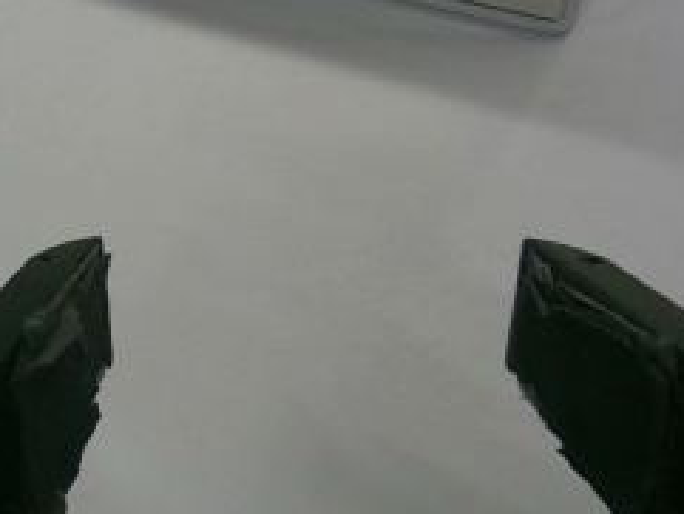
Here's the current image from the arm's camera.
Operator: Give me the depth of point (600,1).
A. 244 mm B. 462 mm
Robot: A.
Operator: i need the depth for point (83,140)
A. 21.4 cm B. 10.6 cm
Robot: A.
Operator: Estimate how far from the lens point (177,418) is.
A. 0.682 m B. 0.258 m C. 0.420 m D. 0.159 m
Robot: D.
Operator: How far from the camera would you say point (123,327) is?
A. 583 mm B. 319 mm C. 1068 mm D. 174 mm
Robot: D.
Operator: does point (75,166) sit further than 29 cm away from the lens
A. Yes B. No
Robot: B.
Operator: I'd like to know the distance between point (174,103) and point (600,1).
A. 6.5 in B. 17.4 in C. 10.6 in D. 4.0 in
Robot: A.
